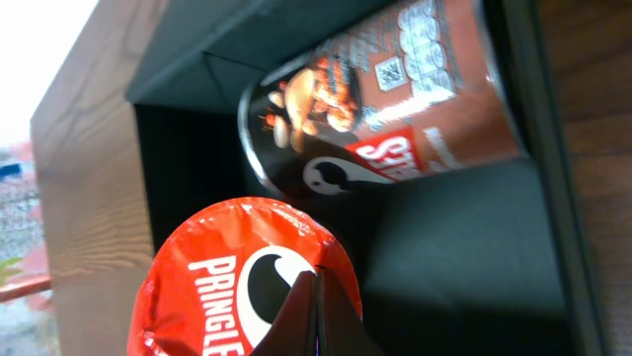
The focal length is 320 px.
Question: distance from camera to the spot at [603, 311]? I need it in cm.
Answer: 12.3 centimeters

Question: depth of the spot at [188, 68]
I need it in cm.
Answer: 16.0 centimeters

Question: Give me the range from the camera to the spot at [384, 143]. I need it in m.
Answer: 0.107 meters

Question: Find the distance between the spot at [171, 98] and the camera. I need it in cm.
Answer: 19.0 centimeters

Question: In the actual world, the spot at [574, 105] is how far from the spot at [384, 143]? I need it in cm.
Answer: 8.2 centimeters

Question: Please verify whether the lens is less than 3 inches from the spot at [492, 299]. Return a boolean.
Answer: false

